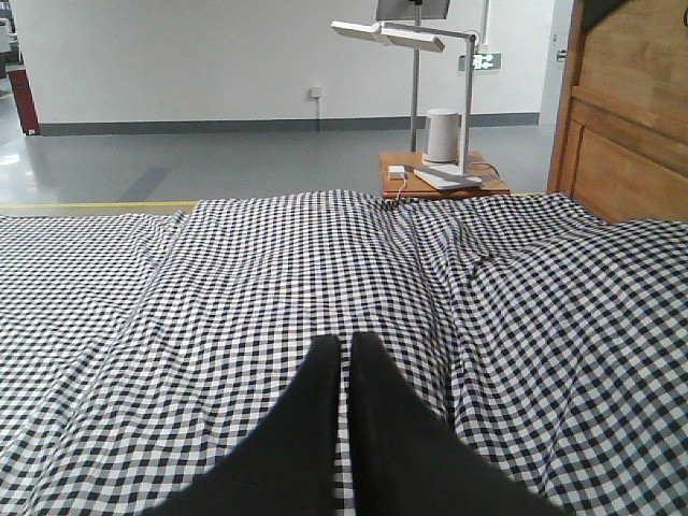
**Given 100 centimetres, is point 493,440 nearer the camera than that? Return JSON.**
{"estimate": true}

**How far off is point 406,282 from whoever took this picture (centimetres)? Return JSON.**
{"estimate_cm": 95.8}

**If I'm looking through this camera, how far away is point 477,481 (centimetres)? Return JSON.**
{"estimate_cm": 6.5}

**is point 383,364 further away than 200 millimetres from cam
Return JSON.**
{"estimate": false}

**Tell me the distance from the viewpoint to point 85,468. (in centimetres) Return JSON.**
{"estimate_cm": 58.4}

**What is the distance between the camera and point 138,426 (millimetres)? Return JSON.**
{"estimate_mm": 639}

